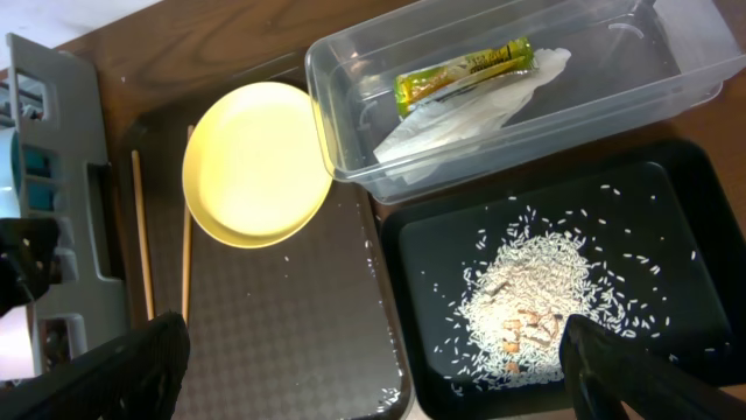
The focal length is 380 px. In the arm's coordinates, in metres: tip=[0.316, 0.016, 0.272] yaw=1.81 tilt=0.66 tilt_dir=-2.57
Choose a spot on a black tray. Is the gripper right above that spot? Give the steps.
Black tray: at (680, 223)
Going straight down, the gripper lands at: (443, 298)
Gap right in the image ≈ 0.203 m
Gap up in the image ≈ 0.065 m
Image right, in the arm's axes = (cos(yaw), sin(yaw)) = (cos(1.81), sin(1.81)) = (-0.237, 0.972)
Image up, in the arm's axes = (-sin(yaw), cos(yaw)) = (-0.972, -0.237)
Move = gap right * image right + gap up * image up = 0.203 * (-0.237, 0.972) + 0.065 * (-0.972, -0.237) = (-0.111, 0.182) m
Target = tip + move = (0.316, 0.016) + (-0.111, 0.182) = (0.205, 0.198) m
Length of the move = sqrt((-0.111)^2 + 0.182^2) = 0.213 m
Lined up (within 0.02 m)? 0.213 >= 0.02, so no
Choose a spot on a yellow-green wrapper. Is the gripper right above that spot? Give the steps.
Yellow-green wrapper: at (417, 83)
Going straight down, the gripper lands at: (443, 298)
Gap right in the image ≈ -0.016 m
Gap up in the image ≈ 0.209 m
Image right, in the arm's axes = (cos(yaw), sin(yaw)) = (cos(1.81), sin(1.81)) = (-0.237, 0.972)
Image up, in the arm's axes = (-sin(yaw), cos(yaw)) = (-0.972, -0.237)
Move = gap right * image right + gap up * image up = -0.016 * (-0.237, 0.972) + 0.209 * (-0.972, -0.237) = (-0.199, -0.065) m
Target = tip + move = (0.316, 0.016) + (-0.199, -0.065) = (0.117, -0.049) m
Length of the move = sqrt((-0.199)^2 + (-0.065)^2) = 0.209 m
Lined up (within 0.02 m)? 0.209 >= 0.02, so no
